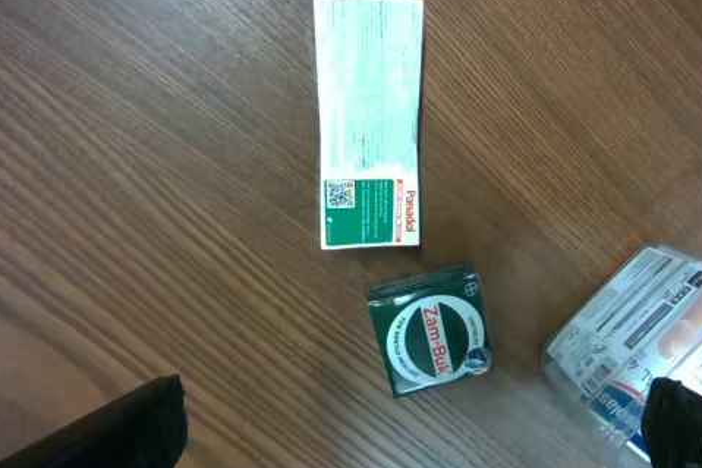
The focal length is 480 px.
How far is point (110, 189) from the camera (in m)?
0.242
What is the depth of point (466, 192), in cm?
27.5
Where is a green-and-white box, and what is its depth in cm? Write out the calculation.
Pixel: (368, 27)
Endpoints: (320, 121), (418, 121)
Size in the image = 418 - 320 = 98 px
Physical size ~ 4.7 cm
Depth = focal length * physical size / size in the image = 480 * 4.7 / 98 = 23.0 cm
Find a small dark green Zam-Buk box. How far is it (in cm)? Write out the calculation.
Pixel: (427, 311)
Endpoints: (378, 343), (485, 316)
Size in the image = sqrt((485 - 378)**2 + (343 - 316)**2) = 110 px
Physical size ~ 6.1 cm
Depth = focal length * physical size / size in the image = 480 * 6.1 / 110 = 26.6 cm
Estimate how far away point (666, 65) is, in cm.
27.9
